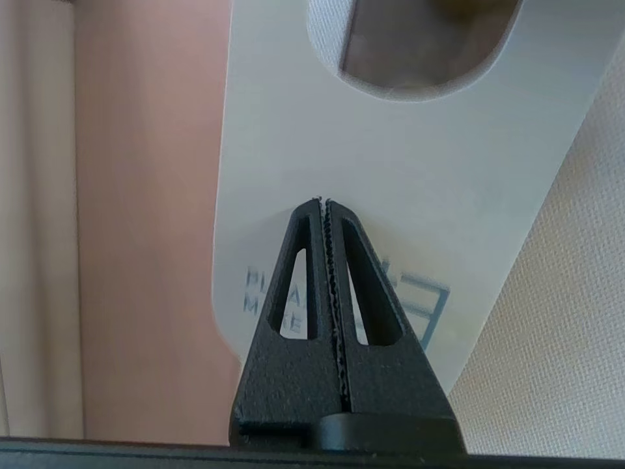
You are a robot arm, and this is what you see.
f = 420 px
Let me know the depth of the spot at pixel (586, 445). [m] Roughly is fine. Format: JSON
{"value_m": 0.15}

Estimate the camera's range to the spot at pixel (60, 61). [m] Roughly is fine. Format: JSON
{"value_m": 0.38}

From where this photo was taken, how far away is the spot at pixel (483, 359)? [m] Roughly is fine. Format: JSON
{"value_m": 0.16}

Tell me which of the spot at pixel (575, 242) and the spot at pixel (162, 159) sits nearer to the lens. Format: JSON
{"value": "spot at pixel (575, 242)"}

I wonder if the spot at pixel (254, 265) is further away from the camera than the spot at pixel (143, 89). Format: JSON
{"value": false}

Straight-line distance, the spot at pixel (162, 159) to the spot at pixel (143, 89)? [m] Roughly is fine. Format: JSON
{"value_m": 0.06}

